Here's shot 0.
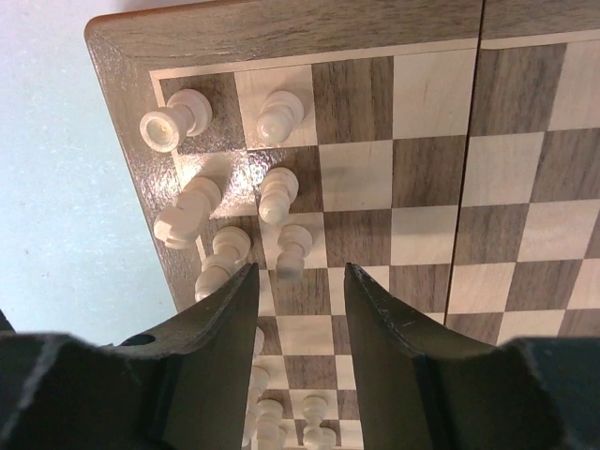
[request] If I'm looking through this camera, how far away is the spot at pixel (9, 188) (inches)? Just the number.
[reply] 7.8
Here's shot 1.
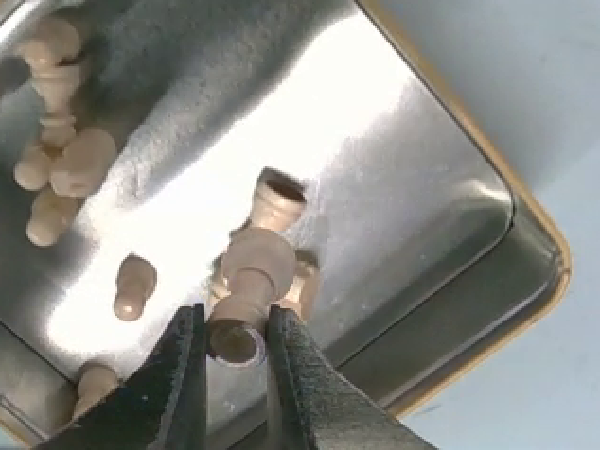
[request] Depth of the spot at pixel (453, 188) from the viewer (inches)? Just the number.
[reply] 10.9
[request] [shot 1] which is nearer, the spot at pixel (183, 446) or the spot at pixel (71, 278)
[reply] spot at pixel (183, 446)
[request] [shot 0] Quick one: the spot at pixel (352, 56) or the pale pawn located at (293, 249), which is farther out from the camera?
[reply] pale pawn located at (293, 249)
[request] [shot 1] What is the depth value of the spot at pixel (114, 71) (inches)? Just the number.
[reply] 10.0
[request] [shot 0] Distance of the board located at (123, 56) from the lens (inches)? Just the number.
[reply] 5.4
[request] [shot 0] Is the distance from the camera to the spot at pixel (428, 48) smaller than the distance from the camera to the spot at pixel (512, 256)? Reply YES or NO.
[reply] YES.
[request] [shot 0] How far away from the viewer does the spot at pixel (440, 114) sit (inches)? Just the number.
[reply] 5.5
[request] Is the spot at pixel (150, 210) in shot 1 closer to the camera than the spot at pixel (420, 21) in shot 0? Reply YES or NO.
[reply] NO.
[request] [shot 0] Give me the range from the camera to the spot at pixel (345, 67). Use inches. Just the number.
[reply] 5.3
